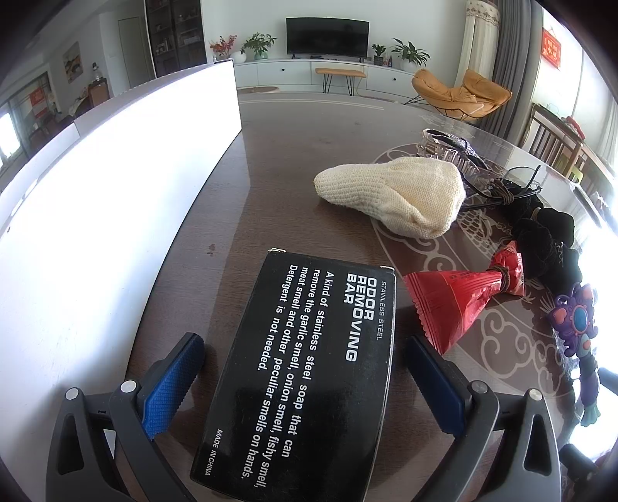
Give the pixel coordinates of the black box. (309, 370)
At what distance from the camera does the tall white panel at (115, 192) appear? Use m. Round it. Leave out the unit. 0.09
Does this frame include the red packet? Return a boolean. true
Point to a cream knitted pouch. (390, 197)
